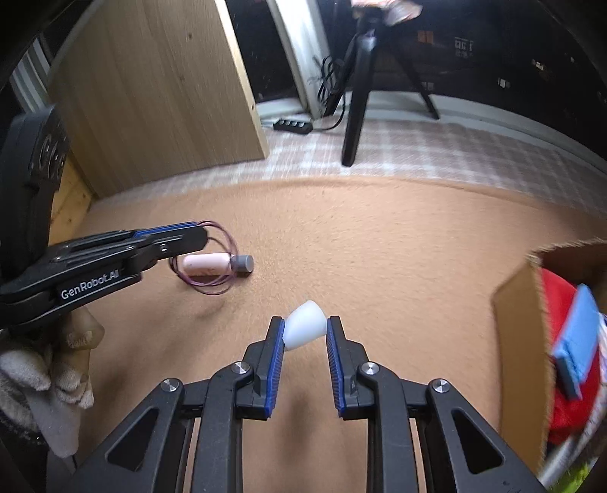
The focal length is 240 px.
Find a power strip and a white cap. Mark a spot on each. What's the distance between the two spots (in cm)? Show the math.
Power strip: at (294, 125), depth ≈ 30.9 cm
White cap: at (305, 329), depth ≈ 12.4 cm
Offset in the image plane ≈ 24.2 cm
Depth offset = 30.9 - 12.4 = 18.5 cm
Total distance = sqrt(offset in the image plane^2 + depth offset^2) = sqrt(24.2^2 + 18.5^2) = 30.5 cm
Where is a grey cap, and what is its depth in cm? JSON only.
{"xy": [242, 264], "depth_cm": 19.0}
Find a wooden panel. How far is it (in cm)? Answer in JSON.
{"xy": [159, 95], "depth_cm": 22.5}
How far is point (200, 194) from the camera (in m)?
0.289
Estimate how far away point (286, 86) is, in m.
0.316
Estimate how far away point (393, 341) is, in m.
0.150
